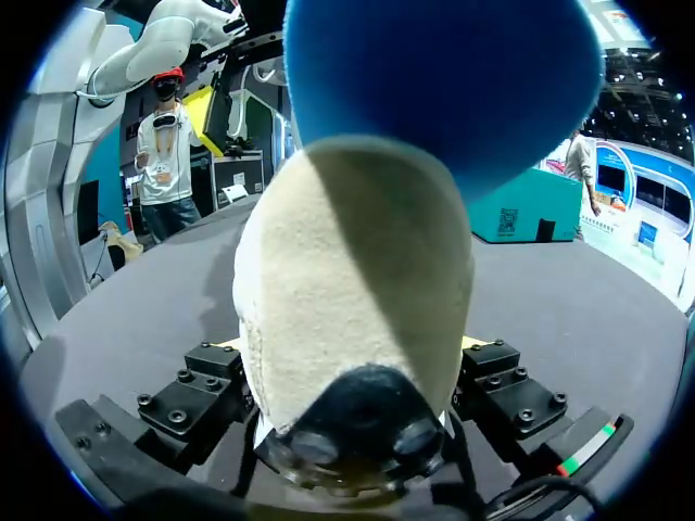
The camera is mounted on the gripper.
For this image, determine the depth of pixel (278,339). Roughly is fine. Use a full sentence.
From the lens, pixel (278,339) is about 5 centimetres away.
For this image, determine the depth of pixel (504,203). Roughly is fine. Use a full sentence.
From the lens, pixel (504,203) is about 31 centimetres away.
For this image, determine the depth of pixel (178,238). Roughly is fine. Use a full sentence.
From the lens, pixel (178,238) is about 38 centimetres away.
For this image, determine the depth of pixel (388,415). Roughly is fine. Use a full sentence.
From the lens, pixel (388,415) is about 4 centimetres away.
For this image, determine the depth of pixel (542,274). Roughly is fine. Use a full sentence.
From the lens, pixel (542,274) is about 23 centimetres away.
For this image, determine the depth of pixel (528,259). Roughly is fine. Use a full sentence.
From the lens, pixel (528,259) is about 27 centimetres away.
